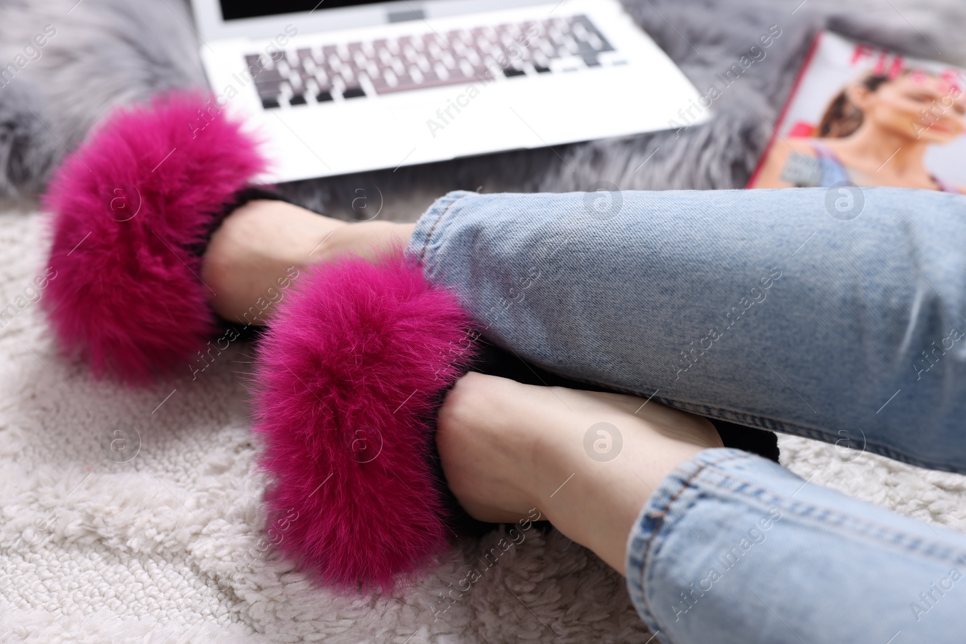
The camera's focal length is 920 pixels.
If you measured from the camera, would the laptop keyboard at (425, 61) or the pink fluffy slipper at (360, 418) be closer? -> the pink fluffy slipper
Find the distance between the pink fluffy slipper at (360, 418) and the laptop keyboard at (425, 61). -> 35.1 centimeters
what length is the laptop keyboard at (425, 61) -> 26.5 centimeters
